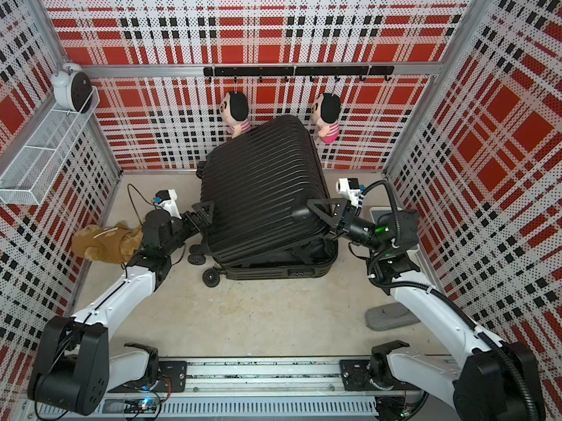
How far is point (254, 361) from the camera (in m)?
0.782
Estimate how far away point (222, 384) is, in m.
0.741
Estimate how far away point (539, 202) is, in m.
0.648
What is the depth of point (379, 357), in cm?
66.8
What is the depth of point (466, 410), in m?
0.433
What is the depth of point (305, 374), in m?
0.762
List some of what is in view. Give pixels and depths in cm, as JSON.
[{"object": "white alarm clock", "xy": [73, 89], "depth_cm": 80.8}, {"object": "aluminium base rail", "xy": [205, 391], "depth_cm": 73.9}, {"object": "white wire mesh shelf", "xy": [31, 175], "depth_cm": 70.4}, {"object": "hanging doll pink shorts", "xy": [326, 108], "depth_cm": 97.3}]
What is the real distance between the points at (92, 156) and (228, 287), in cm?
71.8
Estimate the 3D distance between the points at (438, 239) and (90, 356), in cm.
105.4
